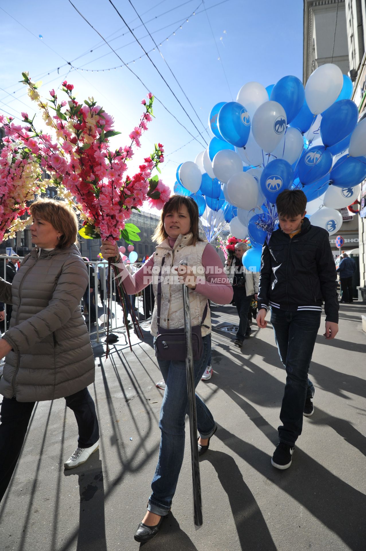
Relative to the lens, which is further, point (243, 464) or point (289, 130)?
point (289, 130)

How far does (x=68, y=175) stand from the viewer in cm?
196

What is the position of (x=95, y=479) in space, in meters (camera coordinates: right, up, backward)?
(-0.61, -1.41, -2.14)

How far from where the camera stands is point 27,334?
169 centimetres

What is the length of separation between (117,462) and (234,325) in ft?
18.6

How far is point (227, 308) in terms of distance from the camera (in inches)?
437

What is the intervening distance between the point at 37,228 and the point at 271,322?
195cm

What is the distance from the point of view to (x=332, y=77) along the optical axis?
167 inches

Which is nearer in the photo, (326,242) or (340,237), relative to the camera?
(326,242)

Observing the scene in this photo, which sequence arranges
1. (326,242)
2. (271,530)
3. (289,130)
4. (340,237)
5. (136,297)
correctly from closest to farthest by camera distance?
1. (271,530)
2. (326,242)
3. (289,130)
4. (136,297)
5. (340,237)

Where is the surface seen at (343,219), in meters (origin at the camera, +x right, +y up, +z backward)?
(11.65, 4.07, -22.34)

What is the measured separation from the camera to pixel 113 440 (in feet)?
8.63

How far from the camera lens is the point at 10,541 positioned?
1.67 meters

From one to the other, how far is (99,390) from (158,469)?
2.24m

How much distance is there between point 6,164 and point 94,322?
555 centimetres

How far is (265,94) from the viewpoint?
489cm

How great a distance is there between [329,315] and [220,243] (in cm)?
1451

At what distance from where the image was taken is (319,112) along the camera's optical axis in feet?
14.4

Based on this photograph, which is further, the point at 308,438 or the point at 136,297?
the point at 136,297

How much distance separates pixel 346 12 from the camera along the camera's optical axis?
14281 mm

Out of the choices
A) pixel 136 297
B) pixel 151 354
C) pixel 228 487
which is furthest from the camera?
pixel 136 297

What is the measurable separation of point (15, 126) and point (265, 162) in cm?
354

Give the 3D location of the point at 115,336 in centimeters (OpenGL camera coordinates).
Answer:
(-137, -124, -625)
